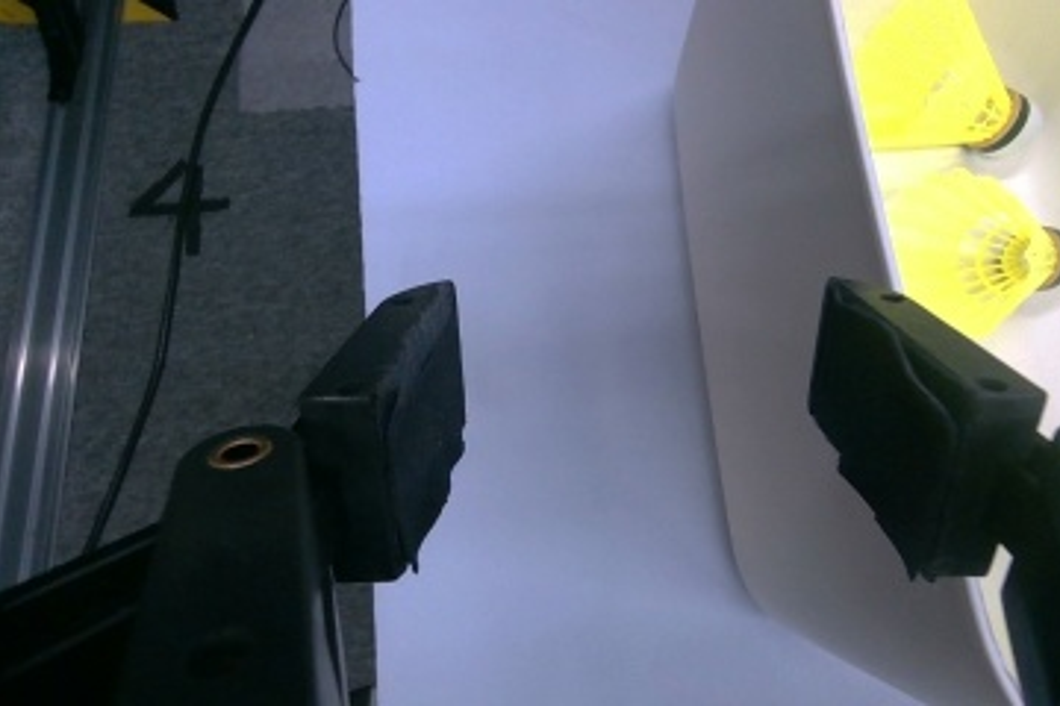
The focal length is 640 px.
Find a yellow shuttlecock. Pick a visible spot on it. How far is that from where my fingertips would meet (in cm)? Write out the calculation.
Where the fingertips would meet: pixel (652, 364), depth ≈ 11.2 cm
Yellow shuttlecock: pixel (979, 257), depth ≈ 24.3 cm
Ahead = object depth - fingertip depth = 24.3 - 11.2 = 13.1 cm
Right of the fingertips ≈ 13.7 cm
Down from the fingertips ≈ -3.9 cm
Total distance = sqrt(ahead^2 + right^2 + down^2) = sqrt(13.1^2 + 13.7^2 + (-3.9)^2) = 19.4 cm
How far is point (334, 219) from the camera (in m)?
0.924
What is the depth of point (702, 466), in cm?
24.8
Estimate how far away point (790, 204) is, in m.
0.154
